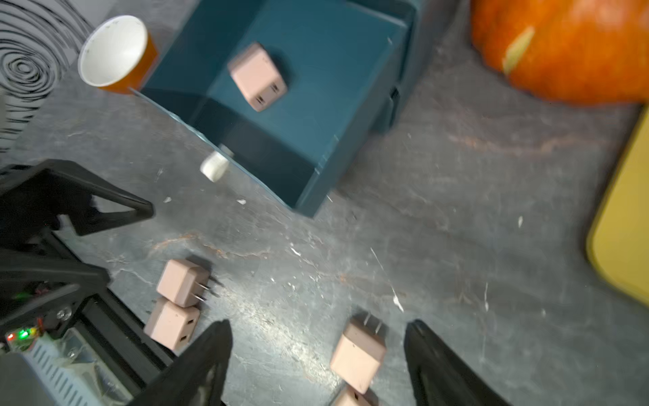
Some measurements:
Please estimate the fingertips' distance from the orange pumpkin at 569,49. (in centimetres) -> roughly 28.0 centimetres
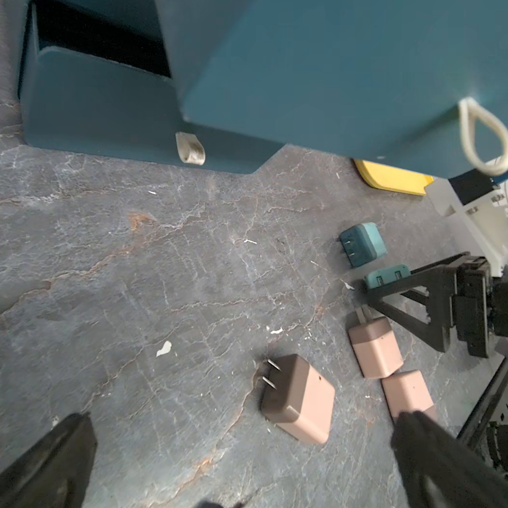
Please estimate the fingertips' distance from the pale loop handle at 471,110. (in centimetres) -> roughly 11.3 centimetres
